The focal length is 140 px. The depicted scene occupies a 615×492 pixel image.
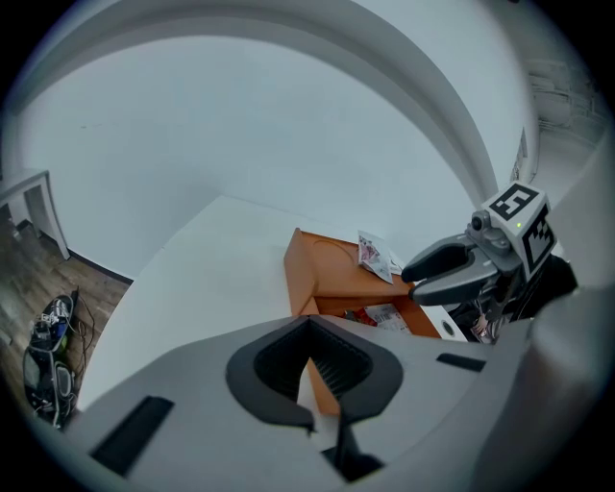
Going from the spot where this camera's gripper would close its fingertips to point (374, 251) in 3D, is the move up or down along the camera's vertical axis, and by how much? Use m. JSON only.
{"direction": "up", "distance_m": 0.042}

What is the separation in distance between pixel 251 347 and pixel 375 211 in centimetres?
70.3

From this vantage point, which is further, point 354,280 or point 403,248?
point 403,248

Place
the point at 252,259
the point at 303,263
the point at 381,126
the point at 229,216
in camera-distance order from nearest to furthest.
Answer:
the point at 303,263, the point at 252,259, the point at 229,216, the point at 381,126

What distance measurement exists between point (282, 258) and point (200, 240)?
177mm

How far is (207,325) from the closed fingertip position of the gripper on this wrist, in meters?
0.143

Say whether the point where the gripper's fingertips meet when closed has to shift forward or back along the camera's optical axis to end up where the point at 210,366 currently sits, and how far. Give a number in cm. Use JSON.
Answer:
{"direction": "back", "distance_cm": 6.7}

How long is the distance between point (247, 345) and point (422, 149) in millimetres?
871

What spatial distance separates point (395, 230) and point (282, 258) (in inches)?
26.82

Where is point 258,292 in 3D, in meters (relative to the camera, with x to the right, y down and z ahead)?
(-0.078, 0.075, 0.220)

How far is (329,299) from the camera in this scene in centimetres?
20.6

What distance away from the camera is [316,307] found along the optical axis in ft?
0.522

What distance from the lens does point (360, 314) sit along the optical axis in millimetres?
236

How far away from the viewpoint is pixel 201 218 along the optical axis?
31.1 centimetres

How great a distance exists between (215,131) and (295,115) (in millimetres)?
268

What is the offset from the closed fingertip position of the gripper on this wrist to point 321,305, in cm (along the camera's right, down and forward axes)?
(1.3, 3.9, 10.4)

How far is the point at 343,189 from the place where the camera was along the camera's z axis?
0.555 meters

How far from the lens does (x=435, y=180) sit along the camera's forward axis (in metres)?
0.594

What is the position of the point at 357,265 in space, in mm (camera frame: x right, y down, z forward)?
(93, 37, 259)

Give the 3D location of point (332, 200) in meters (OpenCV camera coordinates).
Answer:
(0.098, -0.185, 0.570)

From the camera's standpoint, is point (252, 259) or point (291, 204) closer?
point (252, 259)

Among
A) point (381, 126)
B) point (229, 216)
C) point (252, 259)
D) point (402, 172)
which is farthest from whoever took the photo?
point (402, 172)

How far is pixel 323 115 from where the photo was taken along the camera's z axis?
0.393 m

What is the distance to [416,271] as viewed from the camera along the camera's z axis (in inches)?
6.78

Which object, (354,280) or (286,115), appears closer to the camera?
(354,280)

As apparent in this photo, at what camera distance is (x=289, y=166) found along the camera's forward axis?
0.473m

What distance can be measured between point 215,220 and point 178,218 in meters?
0.342
